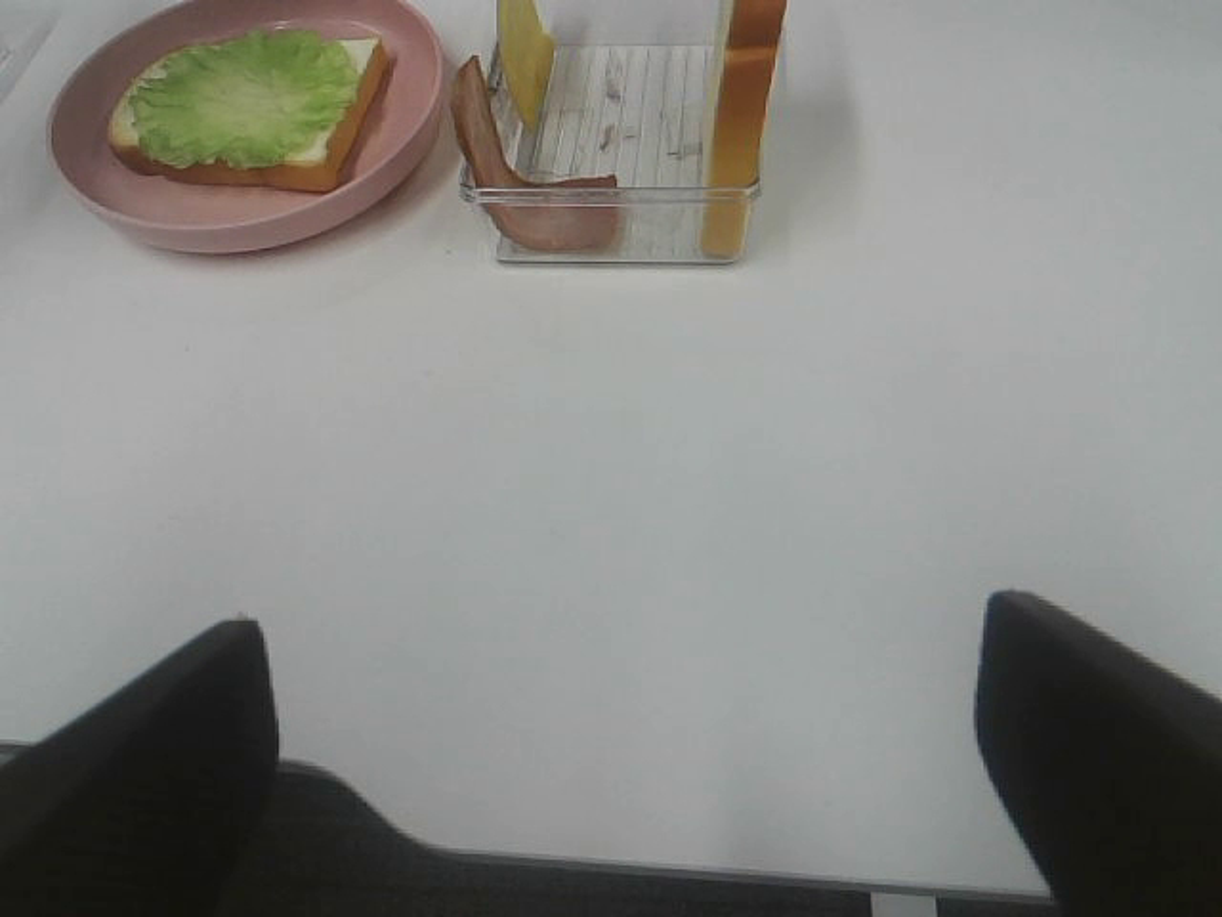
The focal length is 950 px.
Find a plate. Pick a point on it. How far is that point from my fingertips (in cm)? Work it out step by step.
Where the fingertips would meet: at (613, 672), depth ≈ 12.0 cm
Plate: at (167, 214), depth ≈ 47.7 cm
Ahead = object depth - fingertip depth = 47.7 - 12.0 = 35.7 cm
Right of the fingertips ≈ -22.0 cm
Down from the fingertips ≈ -13.5 cm
Distance = √(ahead² + right² + down²) = √(35.7² + (-22.0)² + (-13.5)²) = 44.1 cm
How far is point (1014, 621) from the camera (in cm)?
11.0
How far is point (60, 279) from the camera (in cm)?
46.6
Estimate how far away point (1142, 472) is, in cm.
36.6
